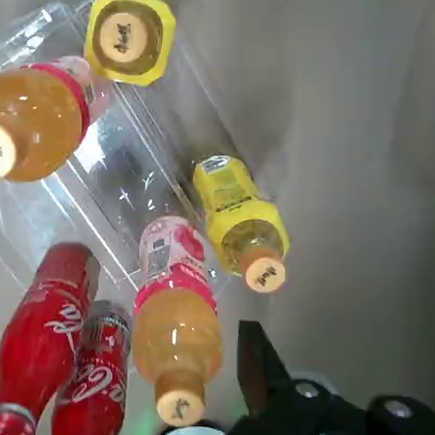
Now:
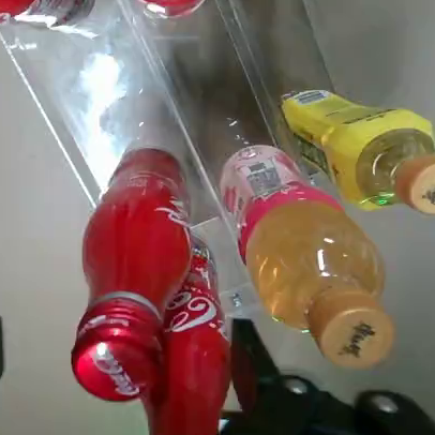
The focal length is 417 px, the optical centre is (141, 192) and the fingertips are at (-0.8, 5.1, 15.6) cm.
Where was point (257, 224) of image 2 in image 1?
[141, 306]
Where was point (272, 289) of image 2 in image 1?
[144, 362]
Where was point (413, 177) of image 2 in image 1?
[247, 267]
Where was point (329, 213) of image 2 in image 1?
[188, 300]
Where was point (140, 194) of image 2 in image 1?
[37, 309]
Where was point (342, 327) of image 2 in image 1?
[169, 401]
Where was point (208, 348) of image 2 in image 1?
[97, 412]
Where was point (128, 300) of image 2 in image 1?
[9, 412]
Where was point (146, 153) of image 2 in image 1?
[59, 254]
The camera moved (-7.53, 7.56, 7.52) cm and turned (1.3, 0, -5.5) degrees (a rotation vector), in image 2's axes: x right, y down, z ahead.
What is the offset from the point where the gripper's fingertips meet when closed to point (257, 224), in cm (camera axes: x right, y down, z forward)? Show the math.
Same point in image 1: (141, 306)
Lens distortion: small
Corrected for the turn = (141, 306) rotated by (-1.3, 0, 5.5) degrees = (130, 316)
Parallax in x = 130 − 257 = -127 px
Pixels from centre = 130 − 141 = -11 px
Depth = (focal length × move right − pixels from centre × move ahead) ÷ parallax = (417 × (-7.53) − (-11) × 7.52) ÷ (-127) = (-3140.01 − (-82.72)) ÷ (-127) = -3057.29 ÷ (-127) = 24.1 cm
Right of the camera = (x − centre x) × depth ÷ focal length = (257 − 141) × 24.1 ÷ 417 = 6.7 cm
Down from the camera = (y − centre y) × depth ÷ focal length = (224 − 192) × 24.1 ÷ 417 = 1.8 cm
From the fingertips = (right, down, depth) − fingertips = (6.7, 1.8, 24.1) − (-0.8, 5.1, 15.6) = (7.5, -3.3, 8.5) cm
Between the fingers? no
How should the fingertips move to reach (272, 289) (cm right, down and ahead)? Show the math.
Same point in image 1: (144, 362)
Lens distortion: small
Corrected for the turn = (144, 362) rotated by (-1.3, 0, 5.5) degrees = (127, 373)
Parallax in x = 127 − 272 = -145 px
Pixels from centre = 127 − 141 = -14 px
Depth = (focal length × move right − pixels from centre × move ahead) ÷ parallax = (417 × (-7.53) − (-14) × 7.52) ÷ (-145) = (-3140.01 − (-105.28)) ÷ (-145) = -3034.73 ÷ (-145) = 20.9 cm
Right of the camera = (x − centre x) × depth ÷ focal length = (272 − 141) × 20.9 ÷ 417 = 6.6 cm
Down from the camera = (y − centre y) × depth ÷ focal length = (289 − 192) × 20.9 ÷ 417 = 4.9 cm
From the fingertips = (right, down, depth) − fingertips = (6.6, 4.9, 20.9) − (-0.8, 5.1, 15.6) = (7.4, -0.2, 5.3) cm
Between the fingers? no
